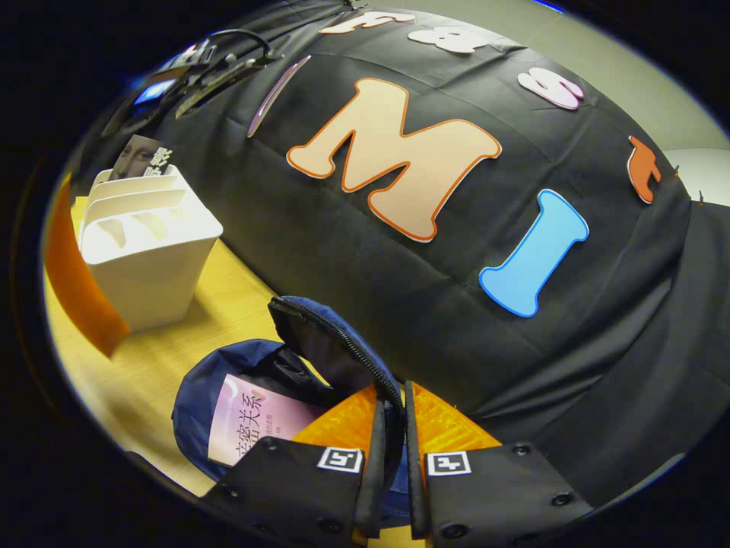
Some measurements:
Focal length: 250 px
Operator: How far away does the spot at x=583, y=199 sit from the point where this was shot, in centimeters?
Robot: 34.7 cm
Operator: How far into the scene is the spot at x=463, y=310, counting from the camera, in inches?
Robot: 17.7 in
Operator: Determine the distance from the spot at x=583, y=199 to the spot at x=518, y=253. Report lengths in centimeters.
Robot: 23.4 cm
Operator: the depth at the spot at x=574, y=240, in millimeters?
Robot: 368 mm
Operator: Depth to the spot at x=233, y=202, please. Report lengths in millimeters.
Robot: 602 mm
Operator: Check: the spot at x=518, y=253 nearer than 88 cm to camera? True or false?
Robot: true
